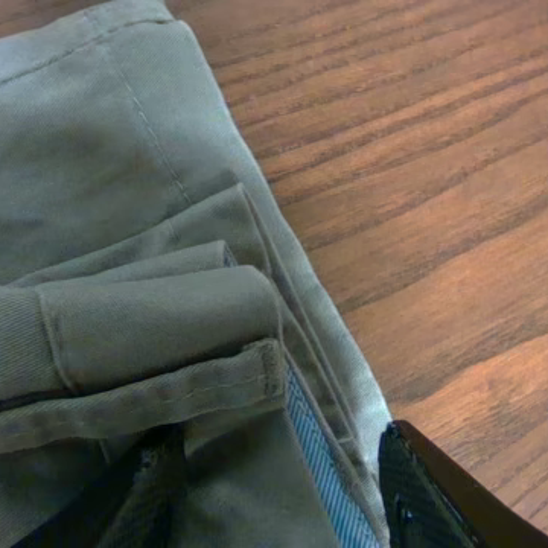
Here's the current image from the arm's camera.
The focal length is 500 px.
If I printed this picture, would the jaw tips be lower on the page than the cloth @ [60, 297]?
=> yes
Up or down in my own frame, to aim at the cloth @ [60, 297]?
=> up
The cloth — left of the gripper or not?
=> yes
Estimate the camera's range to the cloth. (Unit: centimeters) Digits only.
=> 8.5
